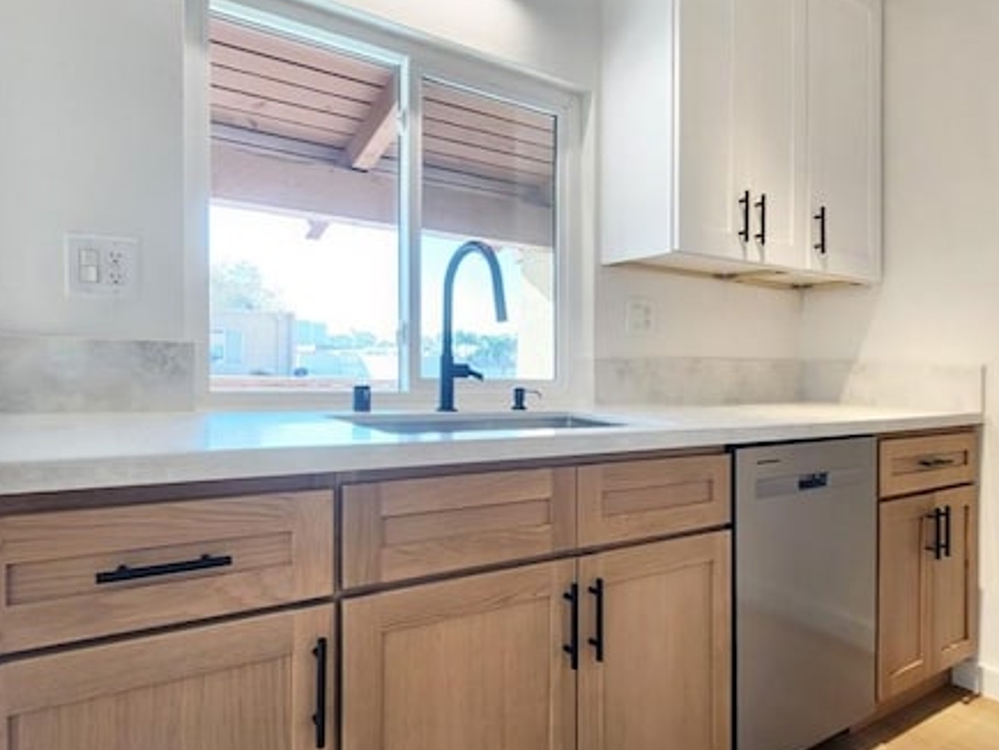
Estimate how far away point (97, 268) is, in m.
1.377
